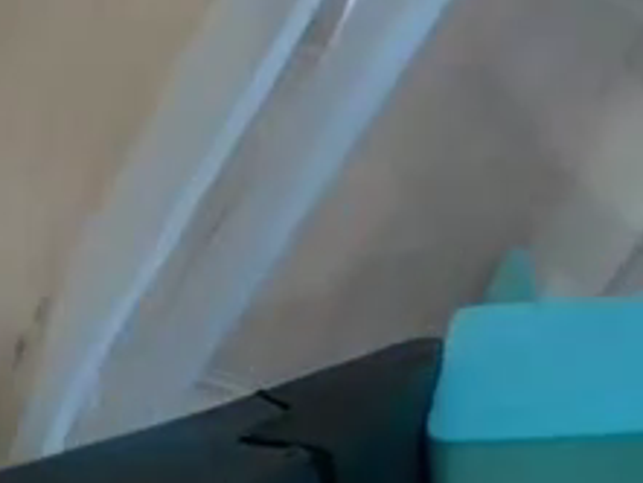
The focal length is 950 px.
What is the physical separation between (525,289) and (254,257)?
4.9 cm

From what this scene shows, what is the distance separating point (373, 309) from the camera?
165 millimetres

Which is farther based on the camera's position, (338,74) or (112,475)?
(338,74)

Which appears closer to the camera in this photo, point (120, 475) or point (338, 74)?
point (120, 475)

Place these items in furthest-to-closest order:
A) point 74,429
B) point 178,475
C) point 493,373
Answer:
point 74,429 > point 493,373 > point 178,475

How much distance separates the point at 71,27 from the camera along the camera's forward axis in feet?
0.428

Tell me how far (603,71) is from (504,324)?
0.208 feet

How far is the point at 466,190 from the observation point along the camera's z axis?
0.154 m

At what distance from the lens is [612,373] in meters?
0.088

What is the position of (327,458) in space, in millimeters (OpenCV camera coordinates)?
(1, 15, 66)

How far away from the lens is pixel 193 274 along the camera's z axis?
0.155 metres

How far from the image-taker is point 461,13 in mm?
136

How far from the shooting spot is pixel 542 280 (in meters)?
0.168

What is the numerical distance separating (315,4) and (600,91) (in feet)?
0.160

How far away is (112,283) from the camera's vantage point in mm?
154

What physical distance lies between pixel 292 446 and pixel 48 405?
0.108m

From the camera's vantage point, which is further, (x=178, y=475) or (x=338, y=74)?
(x=338, y=74)

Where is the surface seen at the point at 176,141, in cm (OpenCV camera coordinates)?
(-2.0, -1.5, 14.2)

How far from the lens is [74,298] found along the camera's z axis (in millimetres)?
154

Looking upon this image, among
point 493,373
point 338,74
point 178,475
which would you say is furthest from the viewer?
point 338,74

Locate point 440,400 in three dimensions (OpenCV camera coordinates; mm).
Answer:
(11, 15, 89)
